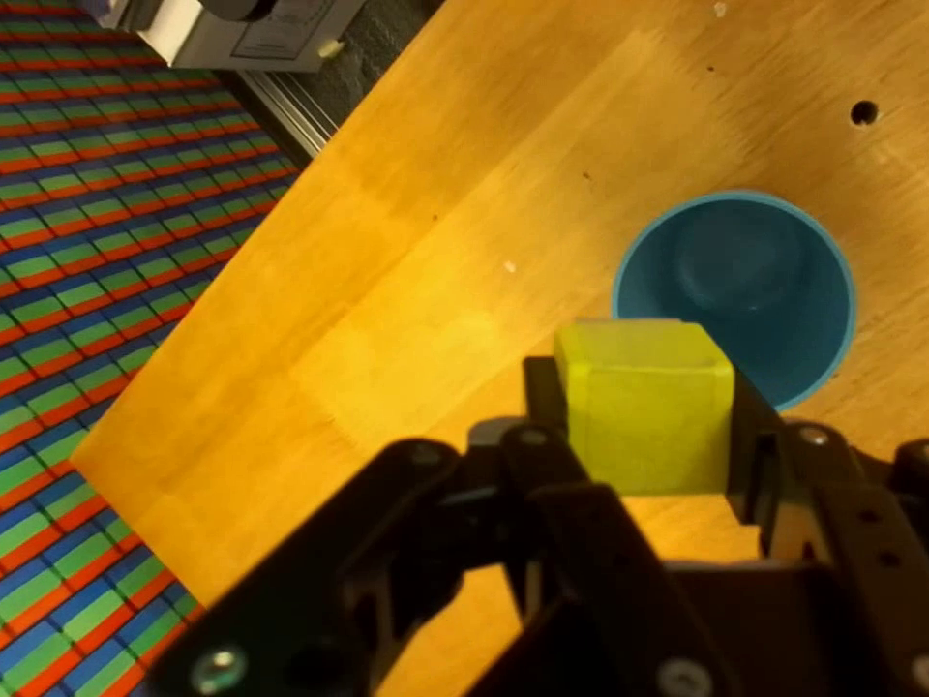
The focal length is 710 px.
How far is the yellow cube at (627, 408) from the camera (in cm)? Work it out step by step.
Physical size ≈ 3.5 cm
Endpoints: (565, 408), (732, 408)
Size in pixels = 732 − 565 = 167 px
Depth = focal length × physical size ÷ size in pixels = 710 × 3.5 ÷ 167 = 14.9 cm
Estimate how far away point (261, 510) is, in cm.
46.5
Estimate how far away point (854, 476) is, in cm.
11.4
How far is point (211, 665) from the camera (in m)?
0.077
